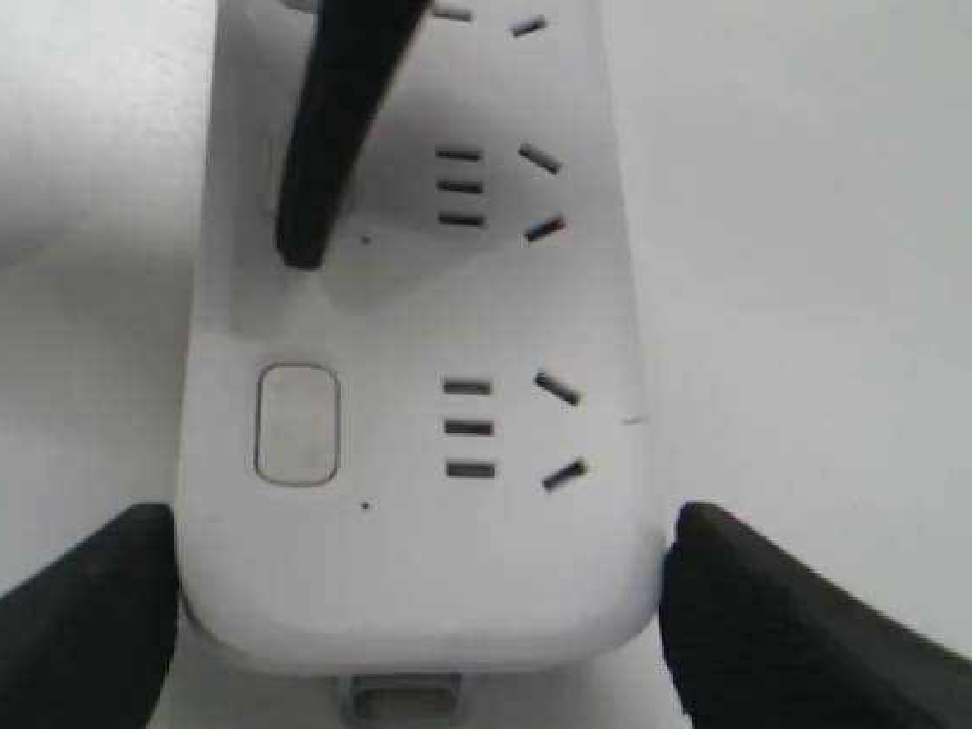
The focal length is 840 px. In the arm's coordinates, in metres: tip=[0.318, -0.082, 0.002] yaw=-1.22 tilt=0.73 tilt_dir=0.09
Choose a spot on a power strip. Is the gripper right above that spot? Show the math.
Power strip: pixel (406, 551)
Spot straight below the gripper: (430, 599)
Error right in the picture ≈ -0.006 m
Error up in the picture ≈ 0.005 m
Picture right, in the arm's axes = (cos(yaw), sin(yaw)) = (cos(-1.22), sin(-1.22)) = (0.344, -0.939)
Picture up, in the arm's axes = (-sin(yaw), cos(yaw)) = (0.939, 0.344)
Move = error right × picture right + error up × picture up = -0.006 × (0.344, -0.939) + 0.005 × (0.939, 0.344) = (0.003, 0.007) m
Goal = tip + move = (0.318, -0.082) + (0.003, 0.007) = (0.321, -0.075) m
Distance to move = √(0.003² + 0.007²) = 0.008 m
Lined up (within 0.02 m)? 0.008 < 0.02, so yes
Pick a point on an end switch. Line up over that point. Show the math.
End switch: pixel (296, 425)
Spot straight below the gripper: (430, 599)
Error right in the picture ≈ -0.021 m
Error up in the picture ≈ 0.021 m
Picture right, in the arm's axes = (cos(yaw), sin(yaw)) = (cos(-1.22), sin(-1.22)) = (0.344, -0.939)
Picture up, in the arm's axes = (-sin(yaw), cos(yaw)) = (0.939, 0.344)
Move = error right × picture right + error up × picture up = -0.021 × (0.344, -0.939) + 0.021 × (0.939, 0.344) = (0.012, 0.027) m
Goal = tip + move = (0.318, -0.082) + (0.012, 0.027) = (0.330, -0.055) m
Distance to move = √(0.012² + 0.027²) = 0.030 m
Lined up before moving (within 0.02 m)? 0.030 ≥ 0.02, so no
